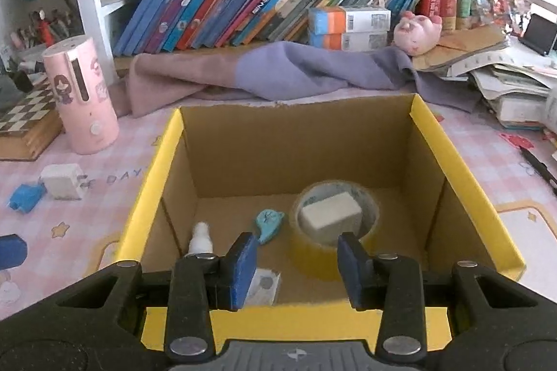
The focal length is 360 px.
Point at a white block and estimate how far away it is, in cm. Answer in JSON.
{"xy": [330, 216], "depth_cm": 32.1}
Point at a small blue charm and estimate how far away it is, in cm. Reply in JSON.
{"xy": [270, 224], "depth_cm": 35.6}
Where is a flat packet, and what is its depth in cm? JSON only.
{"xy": [265, 284], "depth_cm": 29.4}
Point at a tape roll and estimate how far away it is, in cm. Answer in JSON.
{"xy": [307, 254], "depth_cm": 30.3}
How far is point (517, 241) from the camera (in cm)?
32.9
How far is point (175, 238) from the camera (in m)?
0.304
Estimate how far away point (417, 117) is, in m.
0.338
